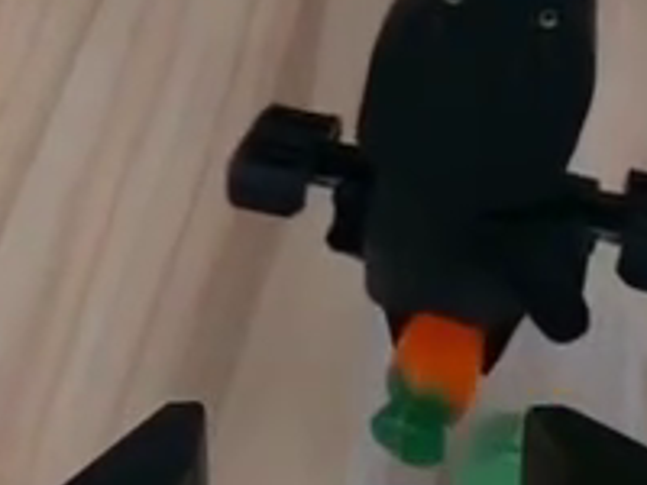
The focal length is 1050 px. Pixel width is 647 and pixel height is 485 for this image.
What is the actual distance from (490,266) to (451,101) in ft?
0.251

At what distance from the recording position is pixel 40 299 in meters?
0.552

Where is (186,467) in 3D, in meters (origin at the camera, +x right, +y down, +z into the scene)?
(-0.012, 0.019, 0.089)

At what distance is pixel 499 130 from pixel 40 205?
1.127 feet

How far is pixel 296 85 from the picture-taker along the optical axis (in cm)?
61.4

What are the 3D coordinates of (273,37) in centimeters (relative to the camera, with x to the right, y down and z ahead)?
(-3.1, -12.1, 62.6)

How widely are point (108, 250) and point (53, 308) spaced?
0.143 feet

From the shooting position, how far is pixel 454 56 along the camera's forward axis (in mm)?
286

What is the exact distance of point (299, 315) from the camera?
557mm

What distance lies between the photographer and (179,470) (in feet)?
0.285

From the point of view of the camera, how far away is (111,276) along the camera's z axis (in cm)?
55.9

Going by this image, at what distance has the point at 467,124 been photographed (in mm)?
300

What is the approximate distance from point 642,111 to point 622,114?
0.012 metres

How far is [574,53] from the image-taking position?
281 mm

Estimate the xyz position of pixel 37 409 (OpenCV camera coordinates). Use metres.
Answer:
(-0.147, 0.086, 0.528)

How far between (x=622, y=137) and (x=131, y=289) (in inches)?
11.47

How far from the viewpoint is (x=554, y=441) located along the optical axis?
3.83 inches

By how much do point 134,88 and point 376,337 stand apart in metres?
0.203
